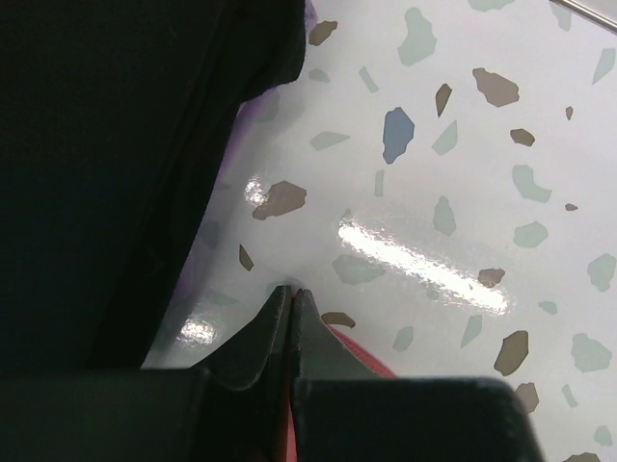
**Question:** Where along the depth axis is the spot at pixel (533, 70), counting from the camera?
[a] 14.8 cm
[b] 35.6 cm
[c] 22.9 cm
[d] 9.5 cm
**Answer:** [a] 14.8 cm

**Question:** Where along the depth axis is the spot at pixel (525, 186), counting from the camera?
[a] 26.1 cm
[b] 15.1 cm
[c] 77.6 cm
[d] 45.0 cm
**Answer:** [b] 15.1 cm

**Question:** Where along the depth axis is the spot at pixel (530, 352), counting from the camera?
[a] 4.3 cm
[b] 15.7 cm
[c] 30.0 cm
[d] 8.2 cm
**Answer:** [b] 15.7 cm

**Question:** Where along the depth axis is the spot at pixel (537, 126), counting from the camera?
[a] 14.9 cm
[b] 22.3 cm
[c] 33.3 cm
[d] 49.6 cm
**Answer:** [a] 14.9 cm

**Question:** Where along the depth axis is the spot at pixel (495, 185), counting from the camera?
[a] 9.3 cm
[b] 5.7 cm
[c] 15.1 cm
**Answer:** [c] 15.1 cm

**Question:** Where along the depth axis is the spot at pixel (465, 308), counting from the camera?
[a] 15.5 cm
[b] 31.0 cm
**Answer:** [a] 15.5 cm

